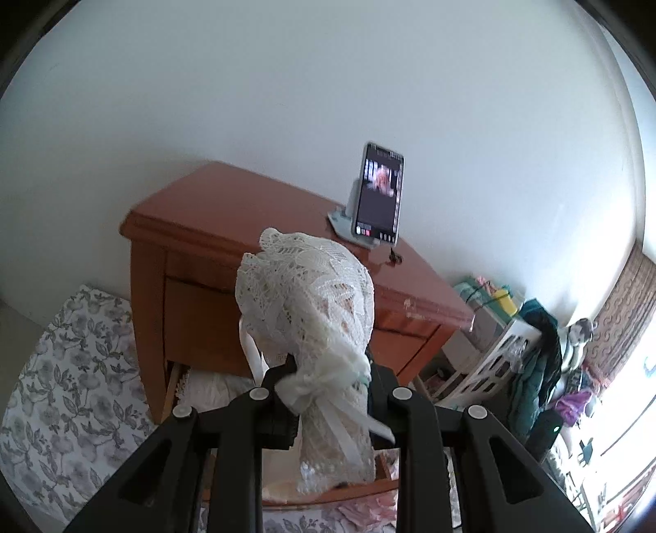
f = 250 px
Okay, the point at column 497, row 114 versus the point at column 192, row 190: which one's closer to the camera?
Looks like the point at column 192, row 190.
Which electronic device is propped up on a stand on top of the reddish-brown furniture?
Phone
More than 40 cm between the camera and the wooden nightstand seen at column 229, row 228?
no
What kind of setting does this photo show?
It shows a cluttered corner of a room with plain, pale walls.
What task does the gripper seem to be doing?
Handling a white lacy garment at an open drawer
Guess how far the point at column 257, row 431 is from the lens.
It's about 7 cm away.
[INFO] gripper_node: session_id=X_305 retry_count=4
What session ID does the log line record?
X_305
